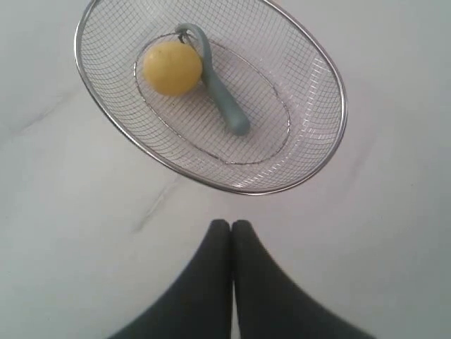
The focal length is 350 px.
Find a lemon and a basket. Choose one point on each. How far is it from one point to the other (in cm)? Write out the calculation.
Lemon: pixel (172, 67), depth ≈ 34.5 cm
Basket: pixel (310, 163), depth ≈ 35.1 cm
Gap across the image ≈ 16.8 cm
Depth gap = 35.1 - 34.5 = 0.6 cm
Total distance = sqrt(gap across the image^2 + depth gap^2) = sqrt(16.8^2 + 0.6^2) = 16.8 cm
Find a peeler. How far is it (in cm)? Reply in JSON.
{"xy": [225, 106], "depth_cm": 40.3}
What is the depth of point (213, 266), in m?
0.086
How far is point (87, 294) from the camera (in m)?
0.348
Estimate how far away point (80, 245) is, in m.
0.362
